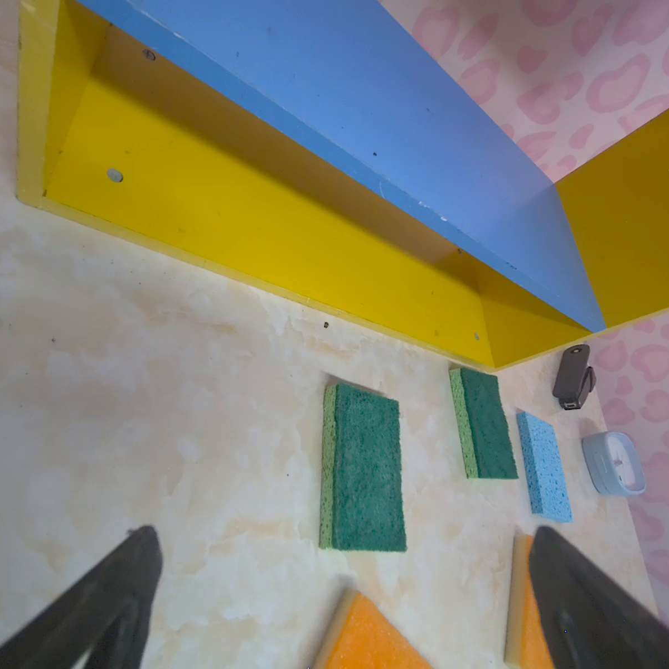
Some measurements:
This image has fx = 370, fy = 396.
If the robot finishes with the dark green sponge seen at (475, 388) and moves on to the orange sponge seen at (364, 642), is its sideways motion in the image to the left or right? left
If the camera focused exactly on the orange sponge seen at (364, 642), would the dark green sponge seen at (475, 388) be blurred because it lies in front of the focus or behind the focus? behind the focus
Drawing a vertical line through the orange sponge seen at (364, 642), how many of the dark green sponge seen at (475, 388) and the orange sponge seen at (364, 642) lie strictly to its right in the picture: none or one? one
